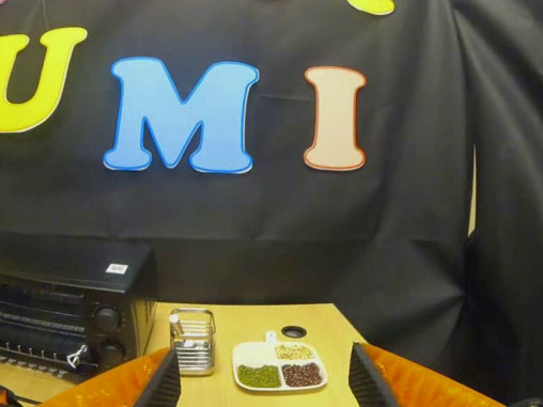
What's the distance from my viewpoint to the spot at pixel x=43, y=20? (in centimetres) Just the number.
61
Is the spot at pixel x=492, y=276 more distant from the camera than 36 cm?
Yep
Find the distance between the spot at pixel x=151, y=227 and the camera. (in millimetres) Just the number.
745
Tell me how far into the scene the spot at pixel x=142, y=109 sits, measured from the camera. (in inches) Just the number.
28
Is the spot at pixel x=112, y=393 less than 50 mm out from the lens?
Nope
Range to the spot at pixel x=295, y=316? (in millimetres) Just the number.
737
